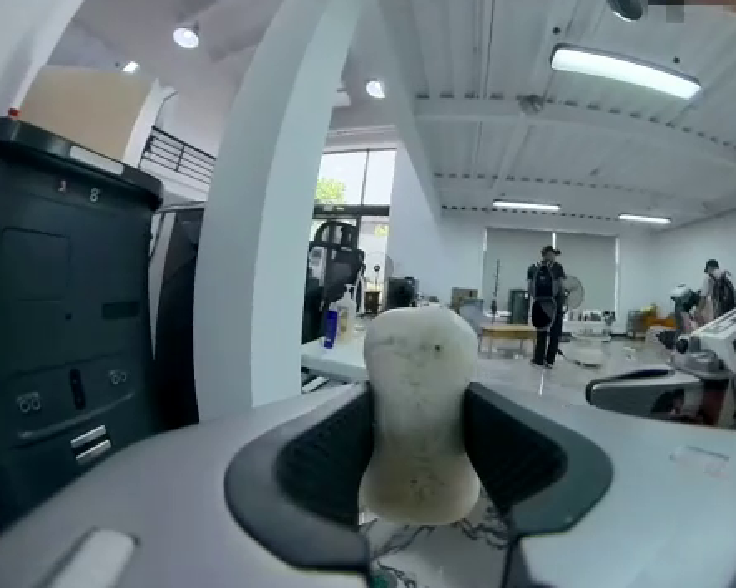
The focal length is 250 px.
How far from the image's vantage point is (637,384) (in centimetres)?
13.9

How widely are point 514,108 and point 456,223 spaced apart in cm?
338.5

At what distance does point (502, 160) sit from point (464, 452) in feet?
11.764

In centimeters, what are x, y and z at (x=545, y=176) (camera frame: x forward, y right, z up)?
(281.4, 253.7, 168.2)

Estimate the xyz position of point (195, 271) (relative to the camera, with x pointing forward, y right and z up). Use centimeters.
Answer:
(78.9, -58.5, 6.3)

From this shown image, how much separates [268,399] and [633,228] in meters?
6.806

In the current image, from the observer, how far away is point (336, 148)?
5.569m

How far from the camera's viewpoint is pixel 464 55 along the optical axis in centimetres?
126.8

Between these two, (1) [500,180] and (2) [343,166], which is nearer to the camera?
(1) [500,180]

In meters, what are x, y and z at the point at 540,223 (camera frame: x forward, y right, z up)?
(4.284, 3.547, 1.427)

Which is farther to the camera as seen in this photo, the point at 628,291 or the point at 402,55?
the point at 628,291

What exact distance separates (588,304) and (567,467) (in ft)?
19.875

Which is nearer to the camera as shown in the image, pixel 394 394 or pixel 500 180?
pixel 394 394

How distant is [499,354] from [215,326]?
372.8 cm

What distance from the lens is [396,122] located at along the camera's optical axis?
1.961 m

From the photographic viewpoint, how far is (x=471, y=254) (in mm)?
4869

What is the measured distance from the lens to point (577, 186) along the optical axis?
9.311 feet

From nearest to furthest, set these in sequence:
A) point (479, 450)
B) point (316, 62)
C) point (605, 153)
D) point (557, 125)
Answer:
point (479, 450) < point (316, 62) < point (557, 125) < point (605, 153)

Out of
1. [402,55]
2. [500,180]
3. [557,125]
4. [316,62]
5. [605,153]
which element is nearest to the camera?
[316,62]

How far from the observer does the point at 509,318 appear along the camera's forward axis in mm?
4552

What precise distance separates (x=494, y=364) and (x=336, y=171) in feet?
17.868

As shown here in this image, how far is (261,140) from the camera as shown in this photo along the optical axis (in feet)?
1.832

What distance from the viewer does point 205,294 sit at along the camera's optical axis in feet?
2.070
